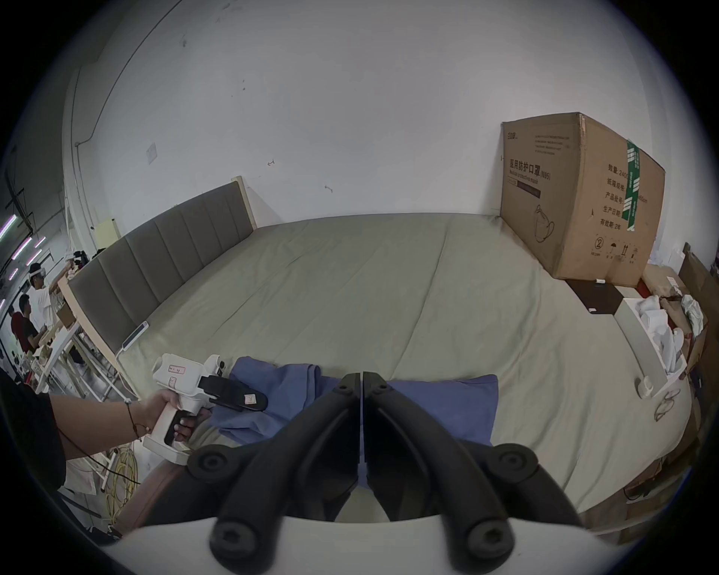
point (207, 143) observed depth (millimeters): 1002
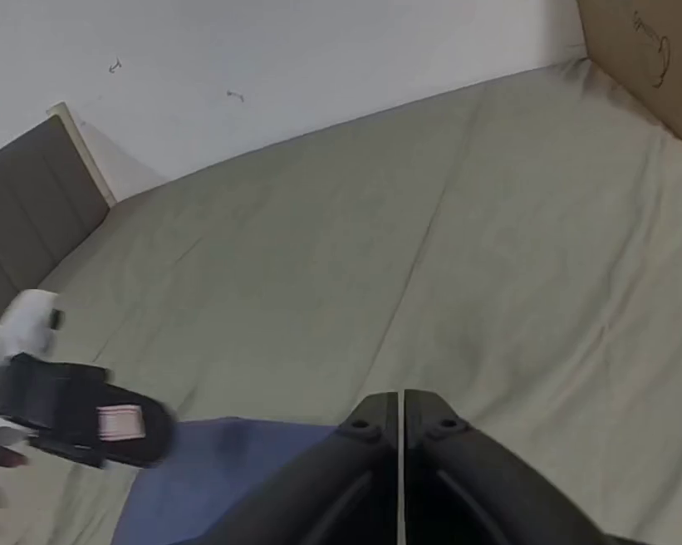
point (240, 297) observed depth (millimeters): 667
